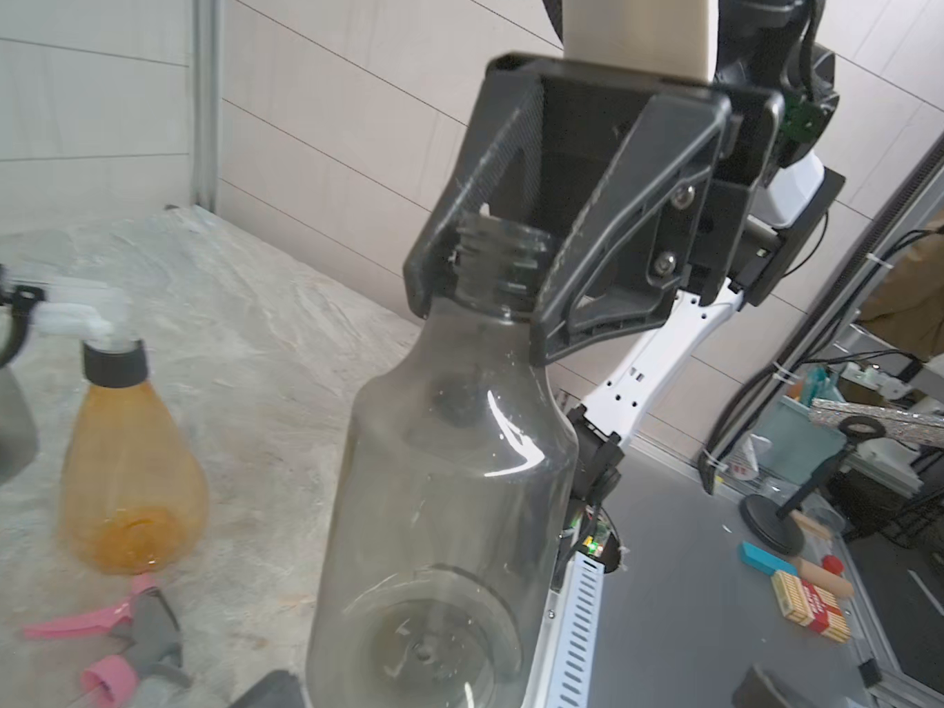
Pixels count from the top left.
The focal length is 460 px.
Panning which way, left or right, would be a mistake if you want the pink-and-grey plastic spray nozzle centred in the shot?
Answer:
right
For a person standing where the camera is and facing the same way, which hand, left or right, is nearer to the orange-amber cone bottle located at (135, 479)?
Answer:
left
